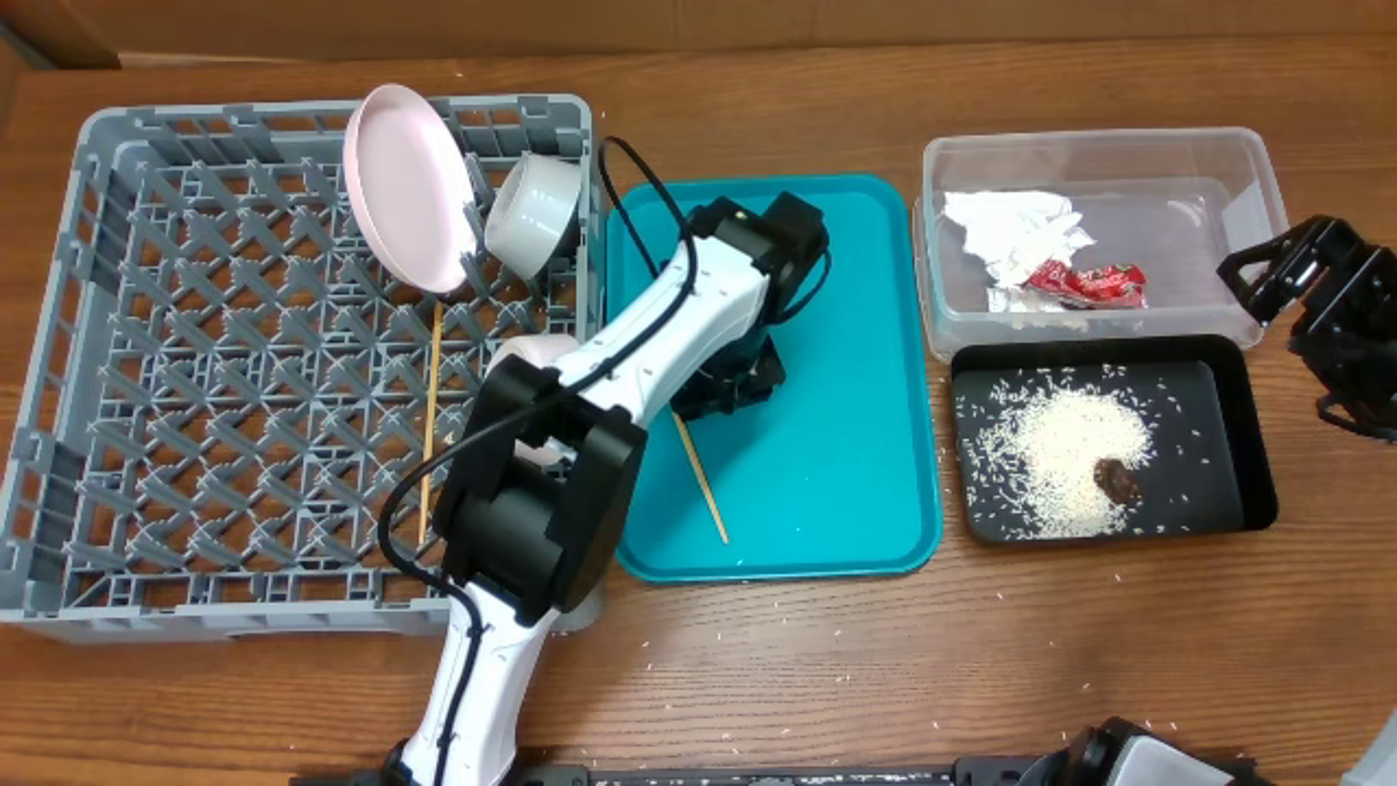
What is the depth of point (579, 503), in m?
0.520
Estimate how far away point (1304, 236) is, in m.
0.558
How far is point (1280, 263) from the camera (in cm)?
56.2
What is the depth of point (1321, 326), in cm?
54.7
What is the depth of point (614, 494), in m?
0.514
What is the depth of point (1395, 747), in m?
0.400
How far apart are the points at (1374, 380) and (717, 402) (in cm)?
45.1
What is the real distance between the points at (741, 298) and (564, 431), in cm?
14.9
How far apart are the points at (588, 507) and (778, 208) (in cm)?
33.3
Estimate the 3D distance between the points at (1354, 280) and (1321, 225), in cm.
3.5
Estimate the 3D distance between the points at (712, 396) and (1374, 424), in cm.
45.1
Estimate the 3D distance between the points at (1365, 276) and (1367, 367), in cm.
5.0
